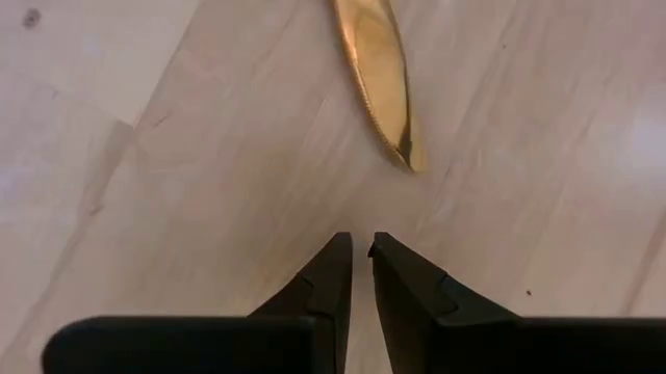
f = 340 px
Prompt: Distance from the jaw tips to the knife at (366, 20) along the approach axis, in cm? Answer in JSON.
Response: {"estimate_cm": 1.8}

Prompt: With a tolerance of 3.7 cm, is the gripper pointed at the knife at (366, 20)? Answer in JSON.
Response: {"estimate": false}

